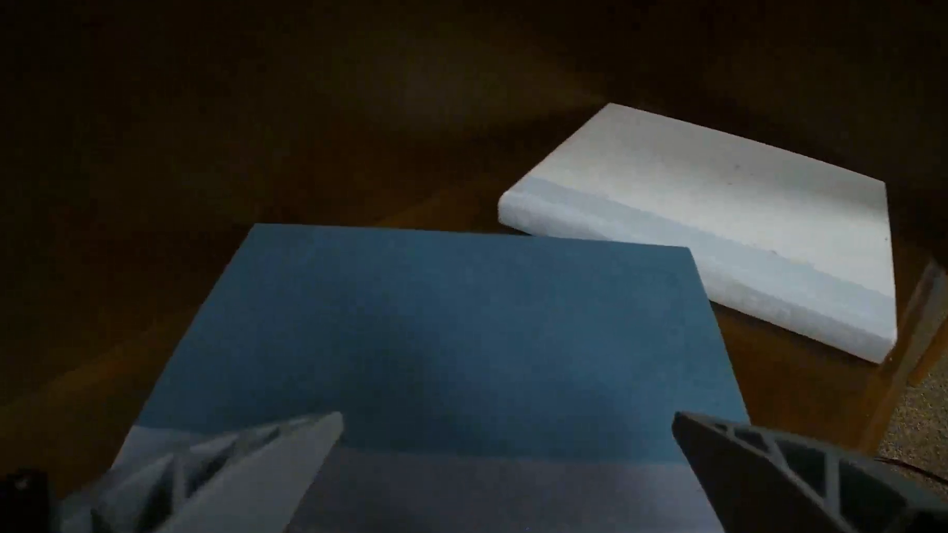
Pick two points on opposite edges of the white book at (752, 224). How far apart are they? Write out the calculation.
Physical span ≈ 23.6 cm
Edges: (553, 151), (893, 277)
Apparent span = √((893 - 553)² + (277 - 151)²) = 363 px
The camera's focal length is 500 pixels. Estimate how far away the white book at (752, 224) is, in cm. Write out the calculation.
Depth = focal length × physical span / apparent span = 500 × 23.6 / 363 = 32.5 cm
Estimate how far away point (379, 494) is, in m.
0.17
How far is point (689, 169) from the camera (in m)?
0.36
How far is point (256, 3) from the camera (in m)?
0.22
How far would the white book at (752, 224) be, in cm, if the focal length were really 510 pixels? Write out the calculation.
Depth = focal length × physical span / apparent span = 510 × 23.6 / 363 = 33.2 cm
